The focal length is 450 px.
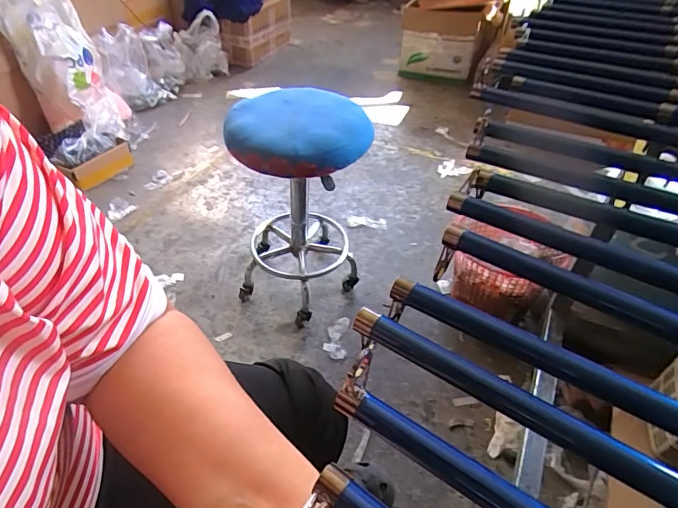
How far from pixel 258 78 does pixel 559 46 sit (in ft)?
7.443

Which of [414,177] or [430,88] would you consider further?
[430,88]

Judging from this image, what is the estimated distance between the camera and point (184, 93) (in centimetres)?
246.6

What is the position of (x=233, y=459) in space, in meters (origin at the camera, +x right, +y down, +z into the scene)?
(-0.059, 0.114, 0.243)

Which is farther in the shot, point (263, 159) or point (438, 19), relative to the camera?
point (438, 19)

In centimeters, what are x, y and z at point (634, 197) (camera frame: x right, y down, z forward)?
(21.4, -4.1, 35.2)

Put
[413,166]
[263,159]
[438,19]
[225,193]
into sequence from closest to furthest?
[263,159] → [225,193] → [413,166] → [438,19]

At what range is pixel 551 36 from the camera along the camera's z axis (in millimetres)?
601

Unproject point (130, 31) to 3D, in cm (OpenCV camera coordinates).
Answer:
(-98.4, -104.7, 204.1)

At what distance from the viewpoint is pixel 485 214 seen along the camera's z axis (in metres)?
0.322

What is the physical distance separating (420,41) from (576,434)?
8.837 feet

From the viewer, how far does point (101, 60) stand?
206.6cm

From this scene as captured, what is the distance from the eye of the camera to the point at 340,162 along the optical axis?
96.4cm

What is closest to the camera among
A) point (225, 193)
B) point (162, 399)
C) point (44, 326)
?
point (44, 326)

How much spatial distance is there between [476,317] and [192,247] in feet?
4.632

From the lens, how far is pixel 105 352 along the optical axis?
0.272 meters

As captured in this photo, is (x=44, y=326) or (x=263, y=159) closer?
(x=44, y=326)

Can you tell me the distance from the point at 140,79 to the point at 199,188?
932 millimetres

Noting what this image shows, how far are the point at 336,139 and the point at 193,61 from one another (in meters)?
1.976

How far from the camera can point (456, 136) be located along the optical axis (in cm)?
206.6

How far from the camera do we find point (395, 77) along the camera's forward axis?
2638mm

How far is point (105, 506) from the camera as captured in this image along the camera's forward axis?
1.379ft

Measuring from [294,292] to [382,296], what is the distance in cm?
26.6
